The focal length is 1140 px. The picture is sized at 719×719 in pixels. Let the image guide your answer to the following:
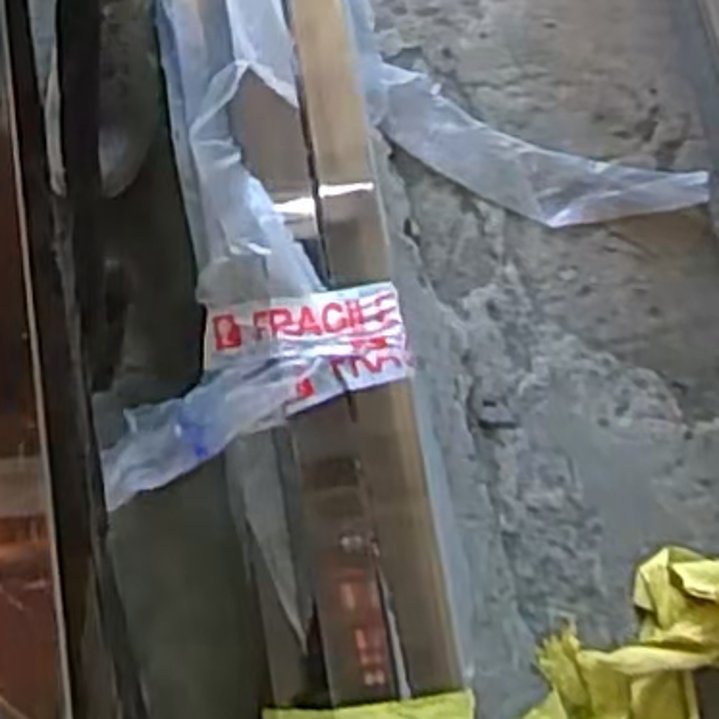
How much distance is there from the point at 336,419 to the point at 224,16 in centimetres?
33.8

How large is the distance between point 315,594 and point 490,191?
0.46 meters

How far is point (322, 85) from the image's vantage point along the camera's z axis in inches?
36.53

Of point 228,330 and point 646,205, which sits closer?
point 228,330

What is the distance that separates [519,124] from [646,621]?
0.47 metres

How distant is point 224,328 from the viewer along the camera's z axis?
909 mm

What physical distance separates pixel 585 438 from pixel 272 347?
1.256 ft

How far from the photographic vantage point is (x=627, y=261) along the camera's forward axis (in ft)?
3.85

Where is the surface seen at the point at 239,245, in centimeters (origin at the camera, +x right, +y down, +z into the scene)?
(-9.4, -8.9, 89.7)

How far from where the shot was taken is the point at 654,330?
3.807ft

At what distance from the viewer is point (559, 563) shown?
1.11 m

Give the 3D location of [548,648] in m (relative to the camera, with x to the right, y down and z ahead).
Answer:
(0.155, 0.242, 1.081)

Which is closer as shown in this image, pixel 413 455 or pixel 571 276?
pixel 413 455

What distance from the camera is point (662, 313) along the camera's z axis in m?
1.16

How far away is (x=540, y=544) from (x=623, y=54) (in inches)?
19.82

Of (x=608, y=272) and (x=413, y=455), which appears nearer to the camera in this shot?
(x=413, y=455)

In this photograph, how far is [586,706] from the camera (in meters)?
1.06

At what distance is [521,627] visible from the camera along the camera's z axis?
1063 mm

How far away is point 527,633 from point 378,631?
0.722 feet

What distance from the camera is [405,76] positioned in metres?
1.15

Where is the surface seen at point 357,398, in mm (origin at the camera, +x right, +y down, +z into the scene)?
(-4, 27, 908)
